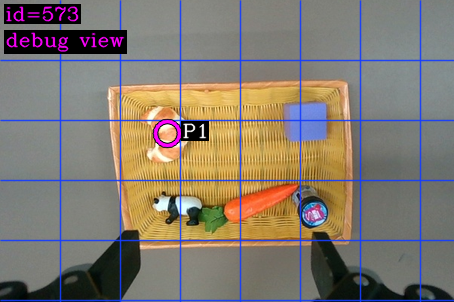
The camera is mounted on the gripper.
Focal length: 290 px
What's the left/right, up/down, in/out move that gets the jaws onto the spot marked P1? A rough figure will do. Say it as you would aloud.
left by twelve centimetres, up by four centimetres and forward by thirty-three centimetres
